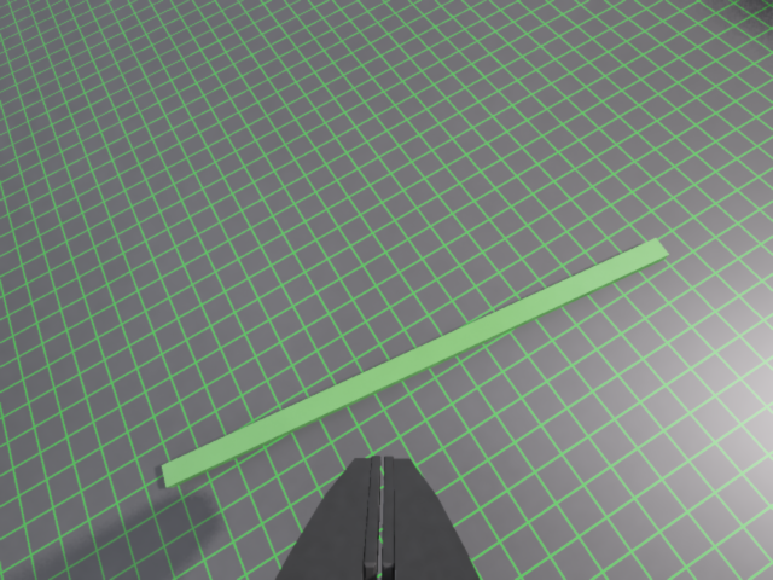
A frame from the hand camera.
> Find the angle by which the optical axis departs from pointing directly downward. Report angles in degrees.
24°
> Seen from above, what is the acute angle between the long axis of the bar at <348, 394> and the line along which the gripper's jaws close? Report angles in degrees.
25°
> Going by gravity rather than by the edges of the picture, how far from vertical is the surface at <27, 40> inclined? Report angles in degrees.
90°
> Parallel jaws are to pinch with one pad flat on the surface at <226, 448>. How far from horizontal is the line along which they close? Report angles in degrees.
90°
